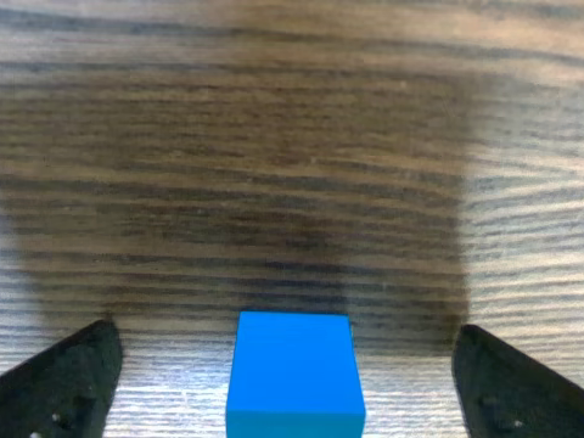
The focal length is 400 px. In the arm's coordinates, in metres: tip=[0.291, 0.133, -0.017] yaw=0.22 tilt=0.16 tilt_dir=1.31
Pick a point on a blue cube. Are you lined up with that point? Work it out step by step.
Blue cube: at (295, 399)
Where the gripper would land: (288, 341)
Error right in the picture ≈ 0.001 m
Error up in the picture ≈ 0.008 m, ignoring height (the point only appears below the landing spot because of the viewpoint)
Picture right, in the arm's axes = (cos(yaw), sin(yaw)) = (cos(0.22), sin(0.22)) = (0.976, 0.218)
Picture up, in the arm's axes = (-sin(yaw), cos(yaw)) = (-0.218, 0.976)
Move = error right × picture right + error up × picture up = 0.001 × (0.976, 0.218) + 0.008 × (-0.218, 0.976) = (-0.001, 0.008) m
New position = tip + move = (0.291, 0.133) + (-0.001, 0.008) = (0.290, 0.141) m
Length of the move = √((-0.001)² + 0.008²) = 0.008 m
Lined up (within 0.02 m)? 0.008 < 0.02, so yes
